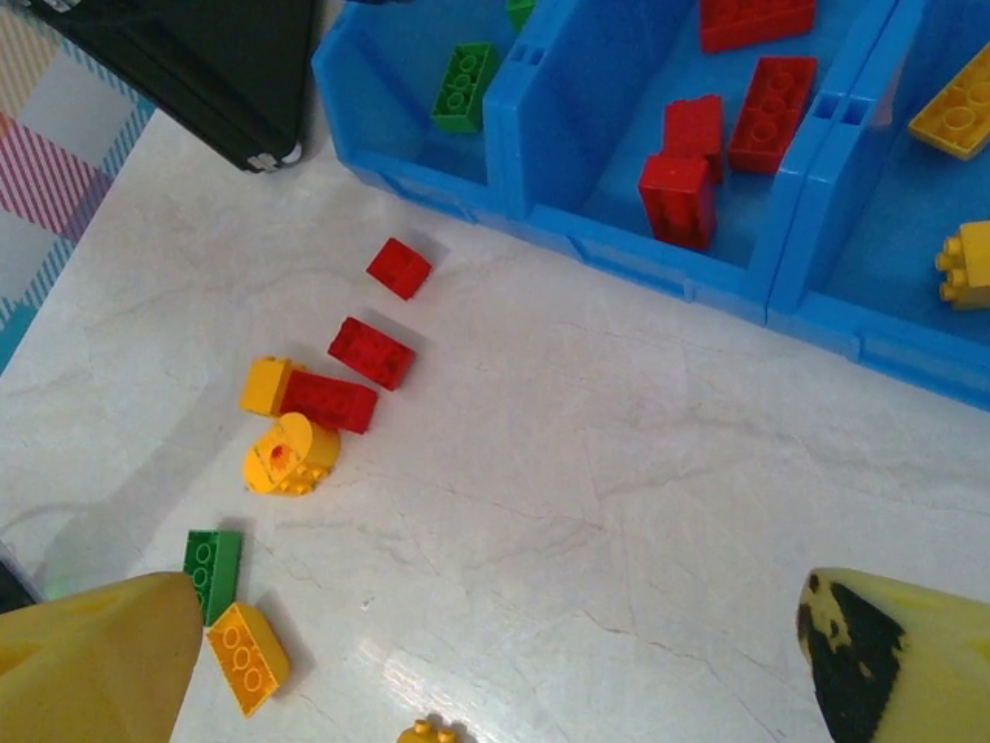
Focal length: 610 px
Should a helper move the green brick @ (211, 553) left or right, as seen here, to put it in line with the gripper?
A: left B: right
B
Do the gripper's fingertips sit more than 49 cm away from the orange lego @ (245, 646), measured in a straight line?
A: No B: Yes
A
